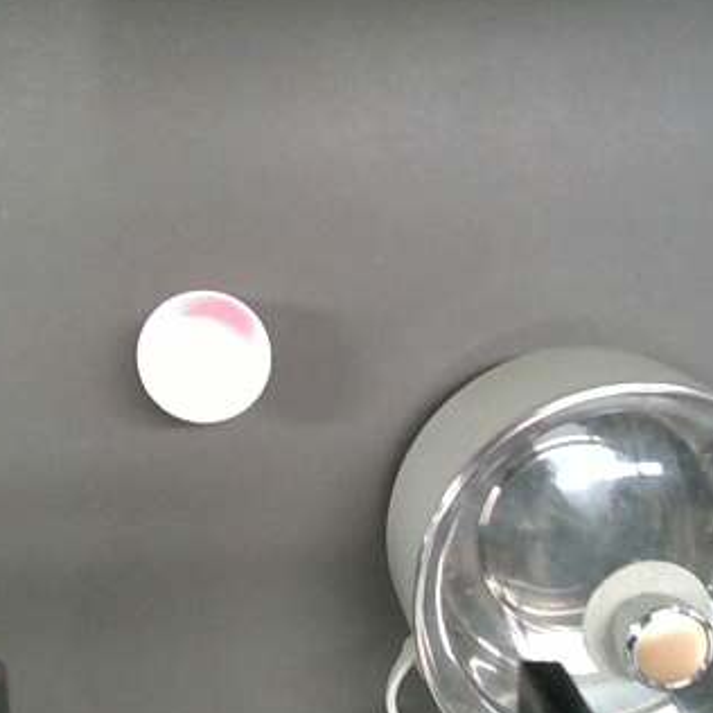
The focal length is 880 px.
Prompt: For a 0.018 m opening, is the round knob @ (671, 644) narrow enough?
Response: No.

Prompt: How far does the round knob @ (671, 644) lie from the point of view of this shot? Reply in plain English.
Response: Its depth is about 0.425 m.

